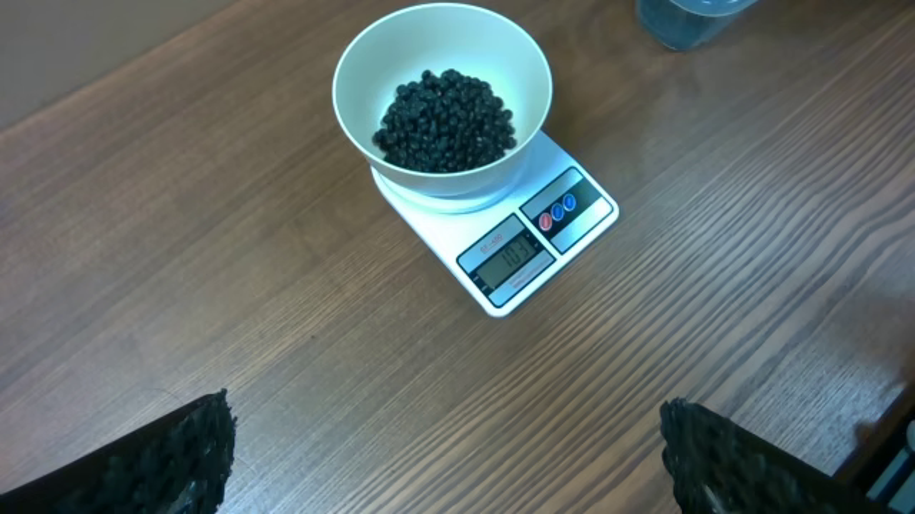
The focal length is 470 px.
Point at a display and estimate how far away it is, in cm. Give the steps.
Location: (516, 252)
Endpoints: (483, 280), (528, 243)
Apparent size = sqrt((528 - 483)^2 + (280 - 243)^2) = 58 px
True size ≈ 5.0 cm
Distance = focal length * true size / apparent size = 470 * 5.0 / 58 = 40.5 cm
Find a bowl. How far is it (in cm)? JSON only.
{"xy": [433, 36], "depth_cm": 39.9}
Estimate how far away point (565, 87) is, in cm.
47.6
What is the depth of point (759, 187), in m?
0.43
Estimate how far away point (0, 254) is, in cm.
41.9
